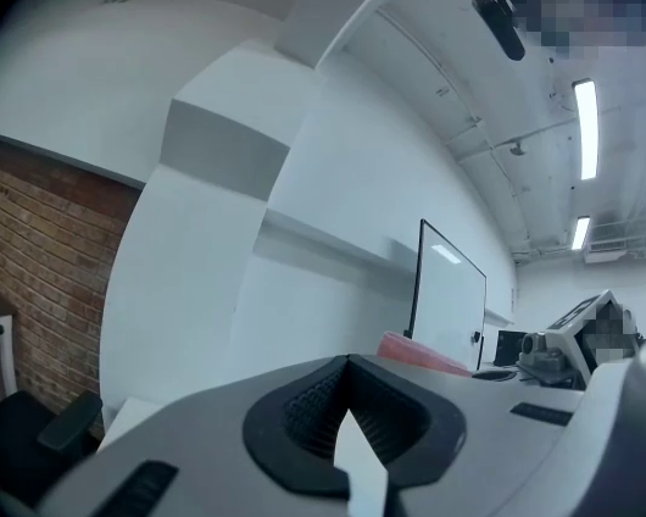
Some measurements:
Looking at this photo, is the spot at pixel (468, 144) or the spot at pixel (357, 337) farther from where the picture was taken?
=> The spot at pixel (468, 144)
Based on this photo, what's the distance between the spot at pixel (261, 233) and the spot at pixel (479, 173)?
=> 262.6 cm
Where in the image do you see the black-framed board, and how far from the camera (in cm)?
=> (450, 301), 93.7 cm
